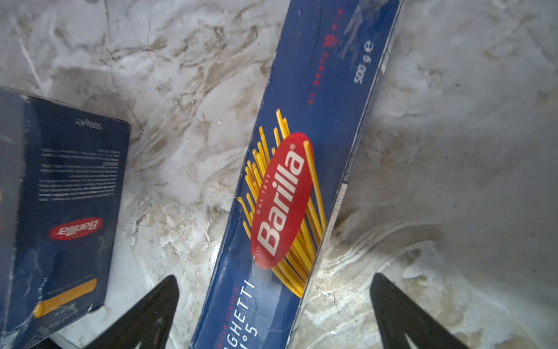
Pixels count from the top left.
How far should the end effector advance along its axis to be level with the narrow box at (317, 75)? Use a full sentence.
The fingertips would draw level with the narrow box at (317, 75) after a forward move of 6.8 centimeters.

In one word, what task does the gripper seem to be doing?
Grasping

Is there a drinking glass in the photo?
No, there is no drinking glass in the photo.

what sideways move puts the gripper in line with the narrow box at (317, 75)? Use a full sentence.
The arm's lateral step to align the jaws with the narrow box at (317, 75) is 2.5 centimeters to the right.

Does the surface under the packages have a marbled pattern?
Yes, the surface has a marbled pattern.

